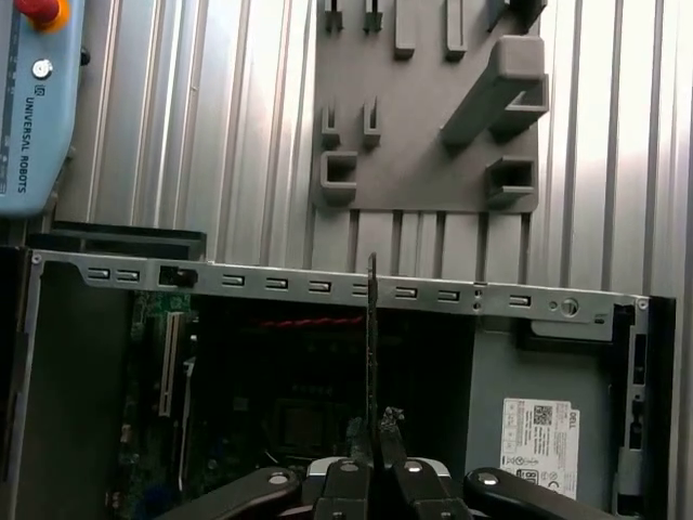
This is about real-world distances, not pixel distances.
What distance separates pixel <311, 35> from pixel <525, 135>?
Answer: My estimate is 8.6 in.
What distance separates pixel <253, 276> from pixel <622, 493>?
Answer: My estimate is 8.8 in.
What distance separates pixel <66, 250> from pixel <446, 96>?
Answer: My estimate is 12.9 in.
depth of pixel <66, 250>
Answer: The depth is 9.1 in.
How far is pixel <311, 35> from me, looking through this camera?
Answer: Its depth is about 15.6 in.
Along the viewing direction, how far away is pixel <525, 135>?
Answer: Pixel <525, 135> sits about 15.5 in away.
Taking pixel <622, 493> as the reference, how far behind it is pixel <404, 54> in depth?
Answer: About 6.5 in.
